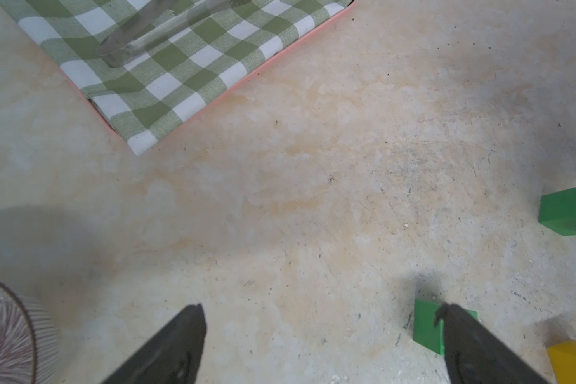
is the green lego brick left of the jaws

No

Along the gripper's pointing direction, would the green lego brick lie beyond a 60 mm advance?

Yes

